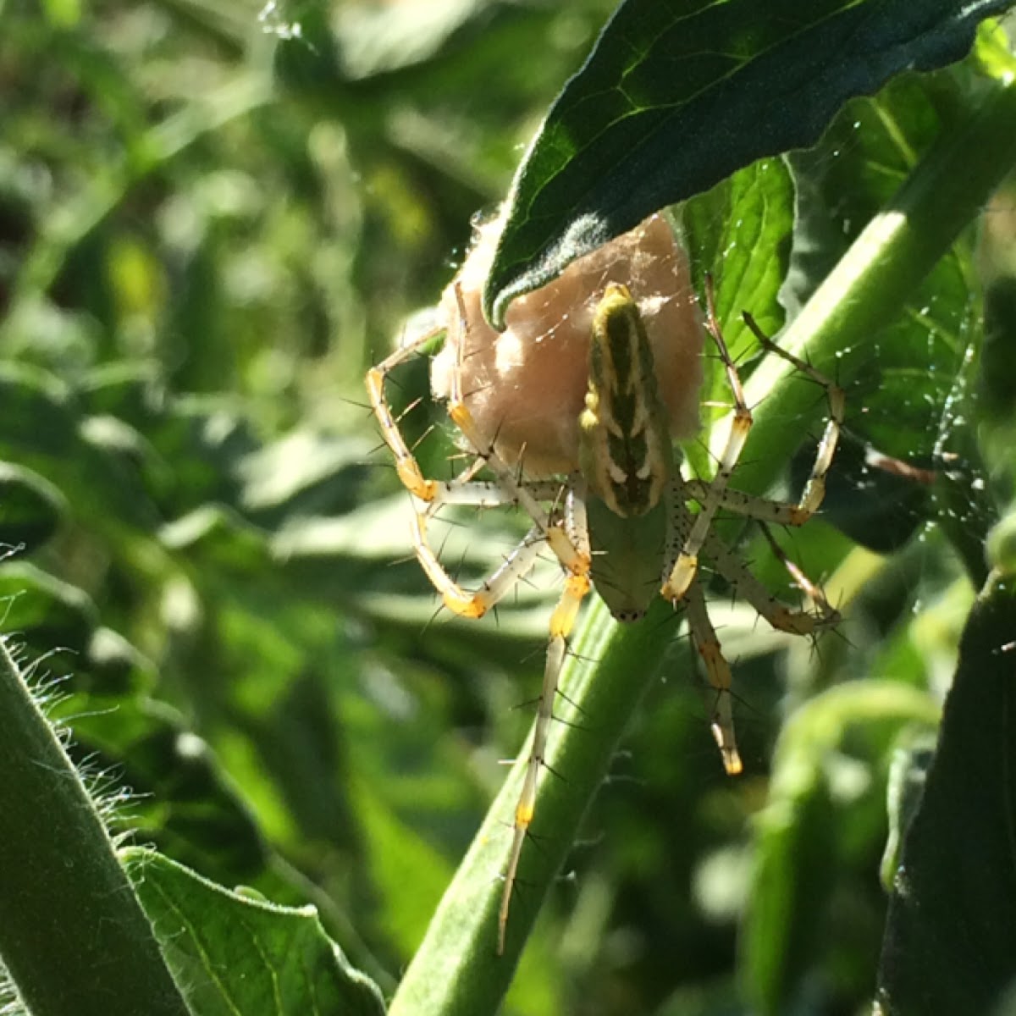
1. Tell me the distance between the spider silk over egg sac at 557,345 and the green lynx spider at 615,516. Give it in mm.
13 millimeters.
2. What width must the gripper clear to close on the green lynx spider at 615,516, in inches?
0.8 inches.
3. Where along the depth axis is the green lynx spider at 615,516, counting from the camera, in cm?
12.3 centimeters.
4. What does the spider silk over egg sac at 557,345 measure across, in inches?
0.5 inches.
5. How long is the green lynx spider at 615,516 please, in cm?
3.6 centimeters.
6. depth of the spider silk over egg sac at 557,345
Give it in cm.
11.4 centimeters.
